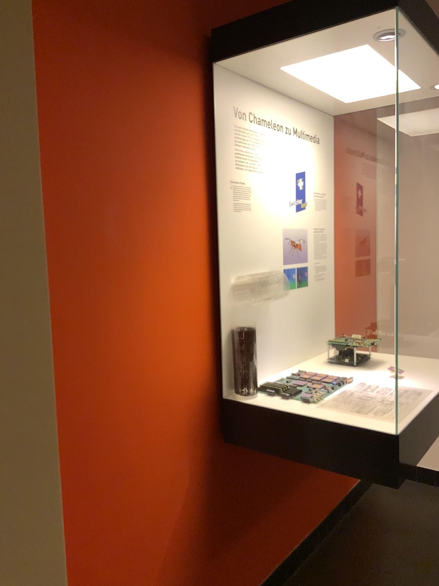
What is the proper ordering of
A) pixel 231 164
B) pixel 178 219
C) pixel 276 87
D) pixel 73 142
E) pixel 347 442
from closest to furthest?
pixel 73 142 → pixel 347 442 → pixel 178 219 → pixel 231 164 → pixel 276 87

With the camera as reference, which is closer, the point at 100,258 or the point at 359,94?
the point at 100,258

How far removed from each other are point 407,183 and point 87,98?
1.21 m

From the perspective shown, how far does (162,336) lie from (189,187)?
47cm

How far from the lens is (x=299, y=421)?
4.81 feet

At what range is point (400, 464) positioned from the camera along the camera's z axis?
1.38 metres

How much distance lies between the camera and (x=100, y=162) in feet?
4.06

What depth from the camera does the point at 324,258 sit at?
2014mm

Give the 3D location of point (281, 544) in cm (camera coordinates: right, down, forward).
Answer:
(26, 108, 204)

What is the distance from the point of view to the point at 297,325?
6.46 ft

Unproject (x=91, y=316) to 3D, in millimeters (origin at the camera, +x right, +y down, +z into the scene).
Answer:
(-319, 74, 1231)

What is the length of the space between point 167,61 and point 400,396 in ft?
4.09

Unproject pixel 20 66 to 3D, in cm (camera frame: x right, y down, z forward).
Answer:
(-38, -42, 93)

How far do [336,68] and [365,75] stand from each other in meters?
0.12

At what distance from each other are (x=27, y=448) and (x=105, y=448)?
326 millimetres

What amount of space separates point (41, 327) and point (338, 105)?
1457 millimetres

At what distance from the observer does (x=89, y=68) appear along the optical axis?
1197 mm

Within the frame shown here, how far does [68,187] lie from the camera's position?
45.5 inches

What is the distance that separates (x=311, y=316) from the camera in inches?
79.4

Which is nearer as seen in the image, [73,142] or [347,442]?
[73,142]

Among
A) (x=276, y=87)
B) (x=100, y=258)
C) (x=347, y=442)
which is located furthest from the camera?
(x=276, y=87)

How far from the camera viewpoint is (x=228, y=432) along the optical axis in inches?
66.0

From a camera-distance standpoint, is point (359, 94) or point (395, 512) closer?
point (359, 94)
